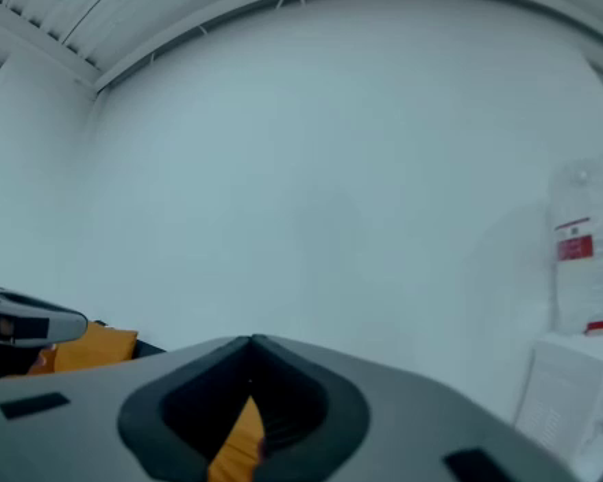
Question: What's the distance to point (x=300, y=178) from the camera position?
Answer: 715 mm

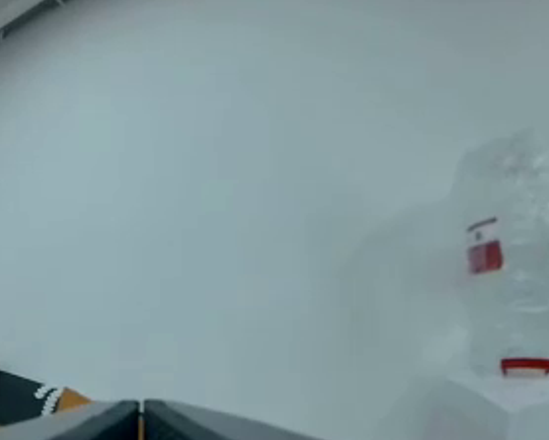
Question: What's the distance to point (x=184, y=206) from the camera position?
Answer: 899 mm

